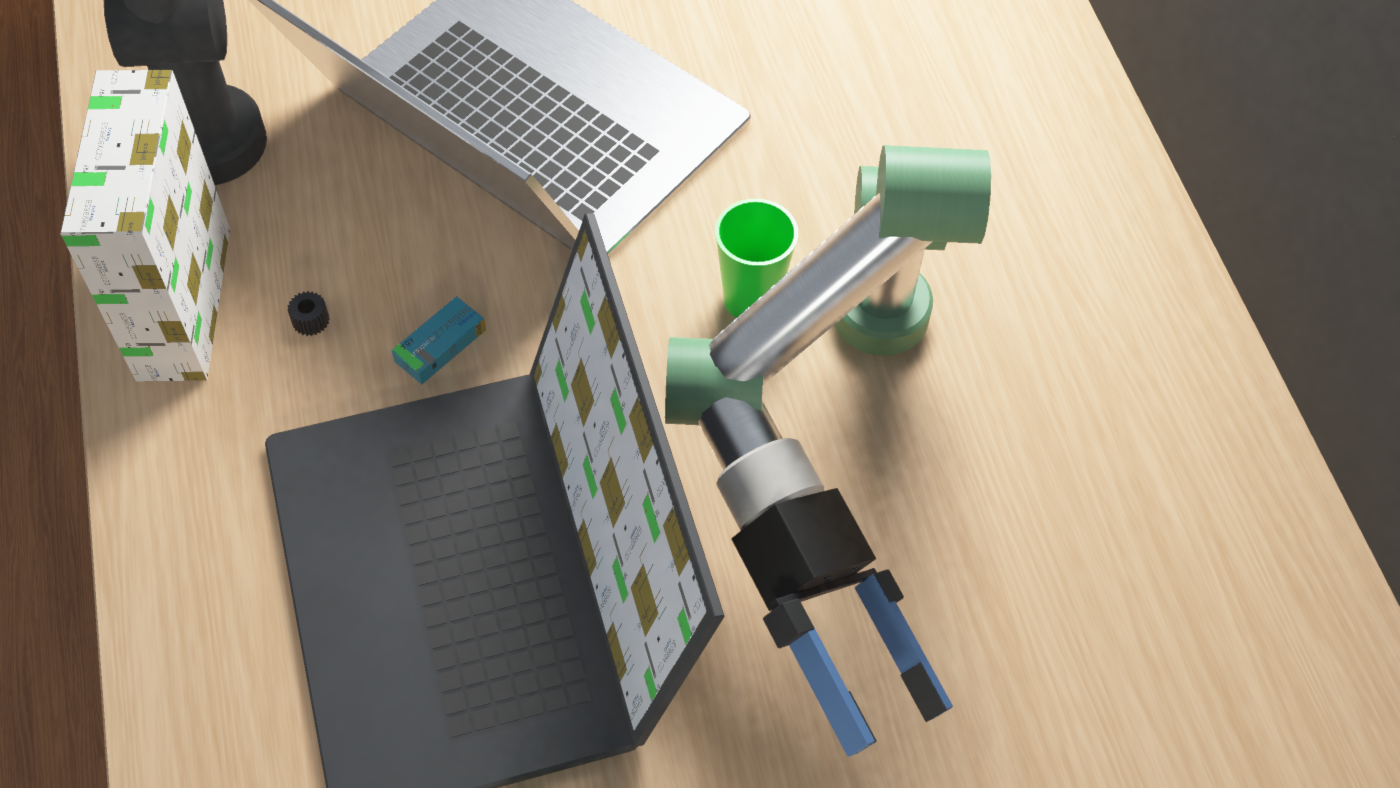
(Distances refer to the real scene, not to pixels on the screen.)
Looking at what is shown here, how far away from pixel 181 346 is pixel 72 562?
2.997 ft

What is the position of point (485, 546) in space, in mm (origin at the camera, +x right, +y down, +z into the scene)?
(-176, 125, 1360)

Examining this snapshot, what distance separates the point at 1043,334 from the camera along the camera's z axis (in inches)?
58.90

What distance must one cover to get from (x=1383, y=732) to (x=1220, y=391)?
1.064 feet

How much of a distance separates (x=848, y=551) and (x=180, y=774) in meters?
0.539

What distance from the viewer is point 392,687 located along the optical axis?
4.250 feet

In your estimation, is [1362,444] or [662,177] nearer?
[1362,444]

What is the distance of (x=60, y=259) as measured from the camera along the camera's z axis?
8.018 feet

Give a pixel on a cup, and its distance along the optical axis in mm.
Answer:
(753, 242), 1481 mm

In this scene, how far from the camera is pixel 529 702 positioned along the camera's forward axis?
1.290m

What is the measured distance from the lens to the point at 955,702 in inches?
51.60

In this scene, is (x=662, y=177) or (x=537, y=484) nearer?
(x=537, y=484)

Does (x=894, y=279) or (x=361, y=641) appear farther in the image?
(x=894, y=279)

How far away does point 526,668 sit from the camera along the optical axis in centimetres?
130.5

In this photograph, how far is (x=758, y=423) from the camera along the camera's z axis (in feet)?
4.075

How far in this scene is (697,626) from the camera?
113.5 centimetres

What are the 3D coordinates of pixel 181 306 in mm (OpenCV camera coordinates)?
(-431, -73, 1375)

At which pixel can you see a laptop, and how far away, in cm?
(536, 107), 160.9 cm

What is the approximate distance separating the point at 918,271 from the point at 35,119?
1718 millimetres
